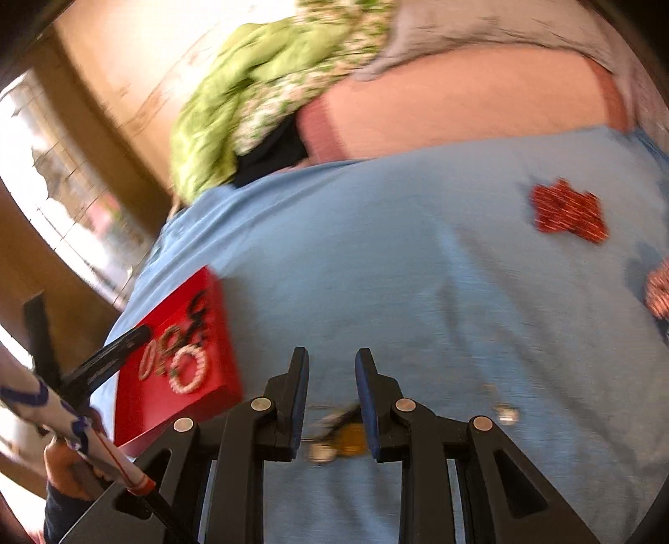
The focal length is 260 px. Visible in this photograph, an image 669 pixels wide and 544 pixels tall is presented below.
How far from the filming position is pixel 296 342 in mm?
253

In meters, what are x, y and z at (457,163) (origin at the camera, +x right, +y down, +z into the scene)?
(0.199, -0.195, 0.332)

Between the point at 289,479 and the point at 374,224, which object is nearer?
the point at 289,479

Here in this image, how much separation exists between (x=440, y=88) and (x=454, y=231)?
1.102 feet

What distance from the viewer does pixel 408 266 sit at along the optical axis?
25.0 cm

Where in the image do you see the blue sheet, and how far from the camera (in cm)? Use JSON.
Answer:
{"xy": [376, 260], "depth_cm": 27.6}

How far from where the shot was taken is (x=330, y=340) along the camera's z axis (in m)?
0.237

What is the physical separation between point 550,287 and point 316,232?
302 mm

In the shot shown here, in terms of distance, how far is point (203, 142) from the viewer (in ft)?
1.804

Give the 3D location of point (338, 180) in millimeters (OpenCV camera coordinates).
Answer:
(15, -204, 454)

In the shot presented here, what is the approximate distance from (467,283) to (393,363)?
9.8 cm

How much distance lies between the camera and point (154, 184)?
0.954 m

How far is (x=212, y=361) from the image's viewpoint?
0.284m

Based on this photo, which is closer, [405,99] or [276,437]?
[276,437]

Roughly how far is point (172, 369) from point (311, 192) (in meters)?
0.384

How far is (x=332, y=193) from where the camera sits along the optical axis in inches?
16.74

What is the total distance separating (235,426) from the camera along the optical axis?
6.6cm

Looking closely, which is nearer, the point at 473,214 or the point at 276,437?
the point at 276,437
